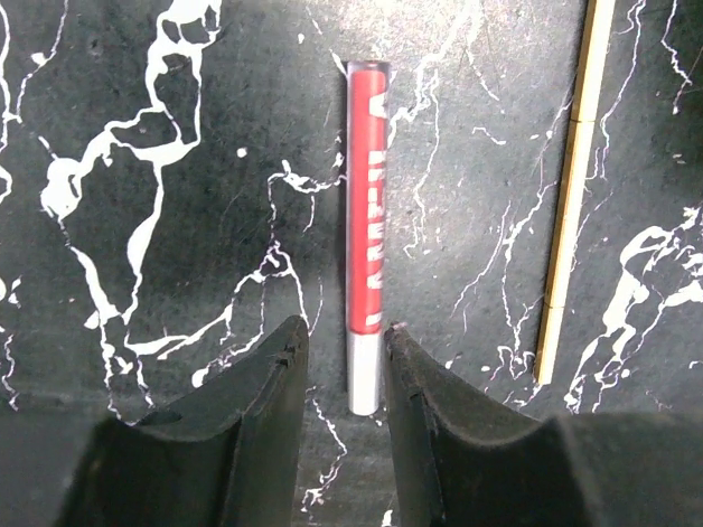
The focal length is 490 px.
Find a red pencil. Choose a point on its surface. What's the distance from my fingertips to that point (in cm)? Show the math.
Where the fingertips would meet: at (342, 330), depth ≈ 14.9 cm
Red pencil: at (367, 201), depth ≈ 15.6 cm
Ahead = object depth - fingertip depth = 15.6 - 14.9 = 0.7 cm
Right of the fingertips ≈ 0.8 cm
Down from the fingertips ≈ -4.1 cm
Straight-line distance = √(ahead² + right² + down²) = √(0.7² + 0.8² + (-4.1)²) = 4.2 cm
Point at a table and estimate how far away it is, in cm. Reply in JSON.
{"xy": [53, 134], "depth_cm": 14.6}
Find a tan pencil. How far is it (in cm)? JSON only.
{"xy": [568, 224], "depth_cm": 18.0}
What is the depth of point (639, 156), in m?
0.18
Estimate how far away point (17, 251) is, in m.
0.16
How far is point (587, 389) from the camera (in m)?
0.23
